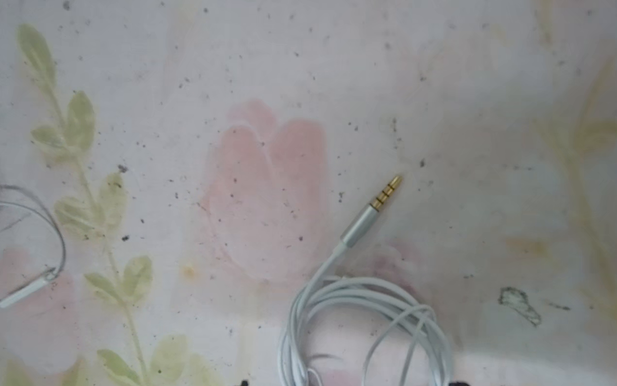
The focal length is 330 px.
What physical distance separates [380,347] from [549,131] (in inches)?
3.81

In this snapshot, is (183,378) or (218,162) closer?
(218,162)

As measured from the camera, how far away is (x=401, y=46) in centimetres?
11.1

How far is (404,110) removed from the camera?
113 mm

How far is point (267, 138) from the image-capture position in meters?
0.130

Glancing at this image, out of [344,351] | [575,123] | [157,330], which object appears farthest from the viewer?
[157,330]

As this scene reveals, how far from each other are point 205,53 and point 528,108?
116 mm

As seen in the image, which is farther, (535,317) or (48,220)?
(48,220)

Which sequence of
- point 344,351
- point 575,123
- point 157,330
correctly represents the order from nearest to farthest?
1. point 575,123
2. point 344,351
3. point 157,330

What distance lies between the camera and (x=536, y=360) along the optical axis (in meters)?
0.111

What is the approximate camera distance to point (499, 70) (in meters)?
0.103

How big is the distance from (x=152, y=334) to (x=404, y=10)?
16.6cm

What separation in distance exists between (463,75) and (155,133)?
0.120 meters

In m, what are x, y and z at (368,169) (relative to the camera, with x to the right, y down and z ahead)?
(0.023, -0.008, 0.120)

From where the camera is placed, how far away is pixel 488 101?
0.345 feet

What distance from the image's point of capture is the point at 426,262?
0.118m

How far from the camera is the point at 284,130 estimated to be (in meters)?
0.127

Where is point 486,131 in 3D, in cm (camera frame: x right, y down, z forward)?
(6.1, -1.9, 10.6)

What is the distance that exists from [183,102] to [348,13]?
7.1cm

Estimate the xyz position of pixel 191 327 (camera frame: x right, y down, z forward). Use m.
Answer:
(-0.053, 0.058, 0.153)

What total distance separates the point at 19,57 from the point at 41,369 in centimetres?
14.4

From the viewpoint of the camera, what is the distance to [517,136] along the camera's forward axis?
0.341 ft
